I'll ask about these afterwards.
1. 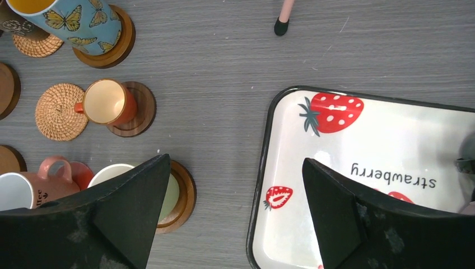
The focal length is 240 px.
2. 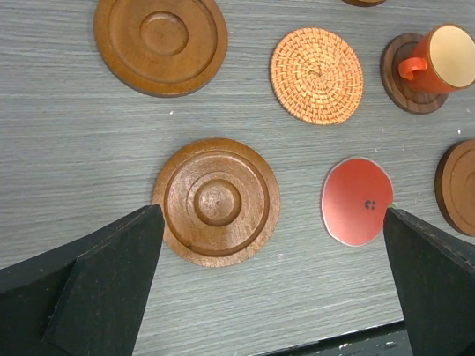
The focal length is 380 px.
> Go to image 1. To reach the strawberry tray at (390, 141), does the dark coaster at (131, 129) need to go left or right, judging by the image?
Right.
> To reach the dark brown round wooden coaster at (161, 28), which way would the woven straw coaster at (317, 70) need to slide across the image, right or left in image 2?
Left.
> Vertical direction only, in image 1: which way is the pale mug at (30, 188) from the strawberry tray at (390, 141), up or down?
Down.
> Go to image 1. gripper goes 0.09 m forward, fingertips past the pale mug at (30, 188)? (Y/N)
Y.
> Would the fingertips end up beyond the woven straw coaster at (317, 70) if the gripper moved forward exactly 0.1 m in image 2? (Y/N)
N.
